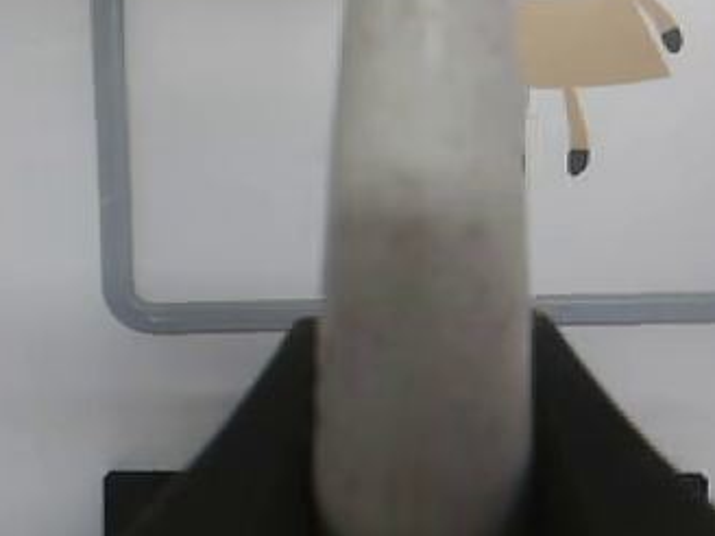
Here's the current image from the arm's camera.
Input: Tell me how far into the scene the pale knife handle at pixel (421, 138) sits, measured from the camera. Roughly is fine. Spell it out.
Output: nine centimetres
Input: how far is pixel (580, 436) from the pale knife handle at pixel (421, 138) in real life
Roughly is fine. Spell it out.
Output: three centimetres
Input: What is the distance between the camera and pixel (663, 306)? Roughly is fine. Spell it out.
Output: twenty-seven centimetres
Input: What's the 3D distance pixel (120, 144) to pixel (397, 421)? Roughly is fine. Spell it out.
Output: twenty centimetres
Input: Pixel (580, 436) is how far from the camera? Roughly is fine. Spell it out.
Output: nine centimetres
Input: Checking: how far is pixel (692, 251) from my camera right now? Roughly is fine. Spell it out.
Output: twenty-seven centimetres
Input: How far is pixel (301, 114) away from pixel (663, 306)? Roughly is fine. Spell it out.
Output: ten centimetres
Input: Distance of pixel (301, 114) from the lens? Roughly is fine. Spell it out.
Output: twenty-seven centimetres
